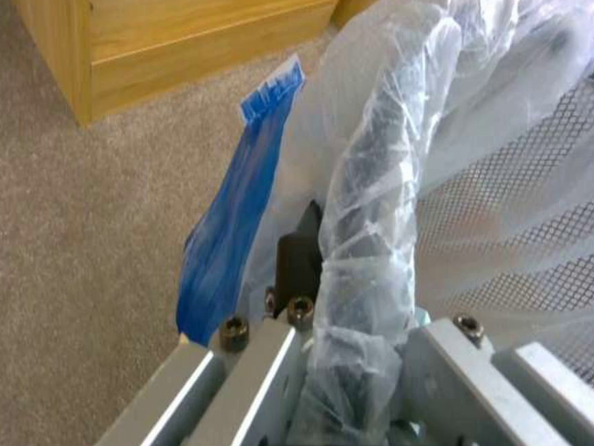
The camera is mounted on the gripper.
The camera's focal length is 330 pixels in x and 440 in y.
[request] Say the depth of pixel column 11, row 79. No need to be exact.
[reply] Depth: 46 cm.
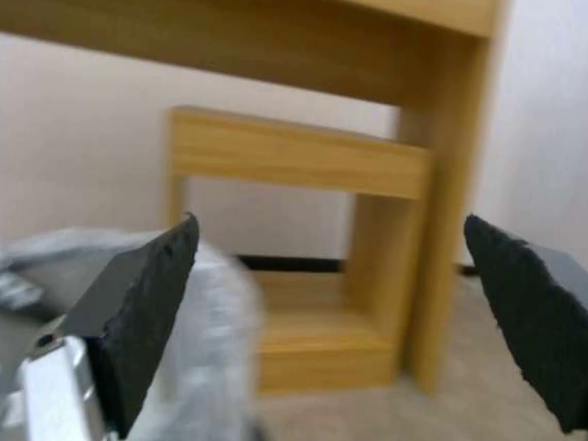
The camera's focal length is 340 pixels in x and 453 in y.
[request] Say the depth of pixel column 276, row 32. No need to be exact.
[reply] Depth: 91 cm.
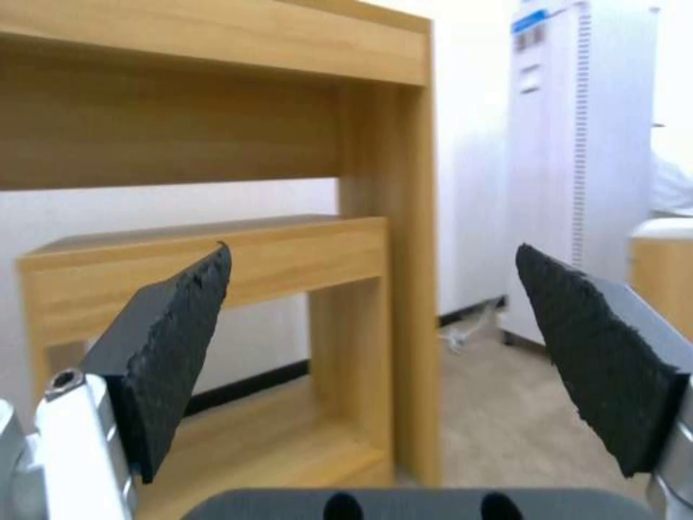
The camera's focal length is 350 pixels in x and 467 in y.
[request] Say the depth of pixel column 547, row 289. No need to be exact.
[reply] Depth: 11 cm.
